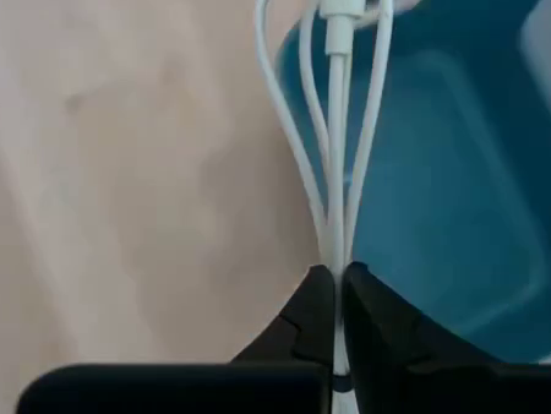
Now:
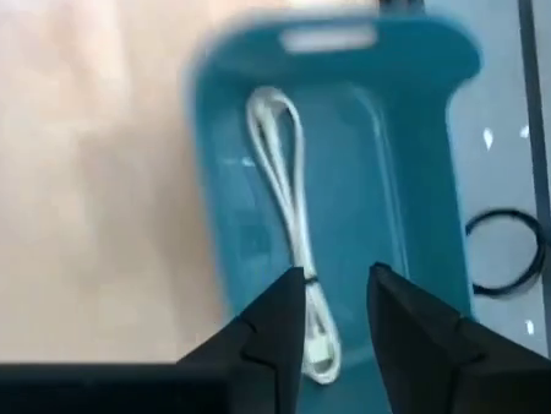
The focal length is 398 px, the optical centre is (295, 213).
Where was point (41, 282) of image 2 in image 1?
[198, 282]
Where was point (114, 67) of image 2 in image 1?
[219, 96]
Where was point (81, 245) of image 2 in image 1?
[222, 246]
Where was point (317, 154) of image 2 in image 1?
[406, 124]
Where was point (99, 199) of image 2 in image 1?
[228, 205]
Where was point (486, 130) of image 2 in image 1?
out of view
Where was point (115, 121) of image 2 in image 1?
[228, 139]
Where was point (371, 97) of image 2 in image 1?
[446, 57]
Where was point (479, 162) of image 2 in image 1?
out of view
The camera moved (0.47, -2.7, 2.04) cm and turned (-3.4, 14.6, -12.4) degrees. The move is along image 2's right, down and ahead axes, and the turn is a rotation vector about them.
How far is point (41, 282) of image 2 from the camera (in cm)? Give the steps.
Same point in image 1: (198, 282)
Lens distortion: small
Corrected for the turn = (198, 282) rotated by (3.4, -14.6, 12.4) degrees = (71, 228)
Parallax in y = 228 - 282 = -54 px
Pixels from centre = 228 - 213 = 15 px
Depth = (focal length * move down - pixels from centre * move ahead) / parallax = (398 * (-2.7) - 15 * 2.04) / (-54) = (-1074.6 - 30.6) / (-54) = -1105.2 / (-54) = 20.5 cm
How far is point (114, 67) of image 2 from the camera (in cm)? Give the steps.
Same point in image 1: (219, 96)
Lens distortion: small
Corrected for the turn = (219, 96) rotated by (3.4, -14.6, 12.4) degrees = (137, 33)
Parallax in y = 33 - 67 = -34 px
Pixels from centre = 33 - 213 = -180 px
Depth = (focal length * move down - pixels from centre * move ahead) / parallax = (398 * (-2.7) - (-180) * 2.04) / (-34) = (-1074.6 - (-367.2)) / (-34) = -707.4 / (-34) = 20.8 cm
